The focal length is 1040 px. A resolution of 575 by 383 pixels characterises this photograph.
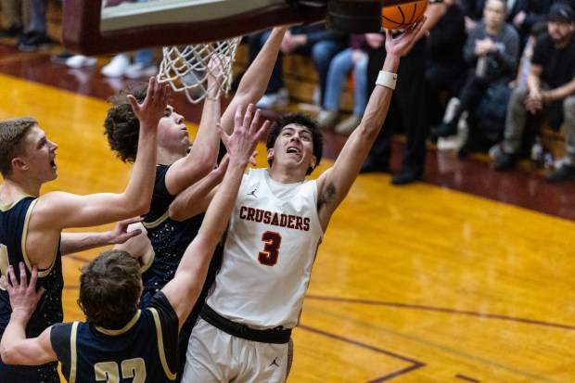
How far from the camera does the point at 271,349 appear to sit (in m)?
4.92

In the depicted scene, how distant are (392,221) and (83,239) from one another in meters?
5.63

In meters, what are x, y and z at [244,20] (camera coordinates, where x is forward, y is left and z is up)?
(3.87, 0.16, 0.64)

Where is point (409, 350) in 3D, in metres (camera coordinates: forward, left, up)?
(7.65, -0.90, -1.17)

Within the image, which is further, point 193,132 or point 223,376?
point 193,132

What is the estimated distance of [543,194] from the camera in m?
11.4

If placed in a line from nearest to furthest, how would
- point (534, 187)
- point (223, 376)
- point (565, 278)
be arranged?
1. point (223, 376)
2. point (565, 278)
3. point (534, 187)

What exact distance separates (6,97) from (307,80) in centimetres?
408

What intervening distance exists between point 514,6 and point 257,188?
8.96 metres

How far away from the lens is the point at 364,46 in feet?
42.8

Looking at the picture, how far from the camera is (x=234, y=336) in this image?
488cm

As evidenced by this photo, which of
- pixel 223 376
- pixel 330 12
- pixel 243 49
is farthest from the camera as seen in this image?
pixel 243 49

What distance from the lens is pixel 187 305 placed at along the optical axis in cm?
428

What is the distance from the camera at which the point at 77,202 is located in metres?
4.54

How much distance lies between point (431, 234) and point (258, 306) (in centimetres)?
547

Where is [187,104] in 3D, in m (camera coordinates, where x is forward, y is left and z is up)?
(14.02, 1.35, 1.18)

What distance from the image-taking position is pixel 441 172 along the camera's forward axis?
1202 centimetres

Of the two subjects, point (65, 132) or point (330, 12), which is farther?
point (65, 132)

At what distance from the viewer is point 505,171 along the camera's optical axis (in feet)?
39.8

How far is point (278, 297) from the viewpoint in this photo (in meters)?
4.90

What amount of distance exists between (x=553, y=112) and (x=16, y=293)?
8.59m

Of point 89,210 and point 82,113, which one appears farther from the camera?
point 82,113

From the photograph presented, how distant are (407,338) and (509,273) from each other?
181cm
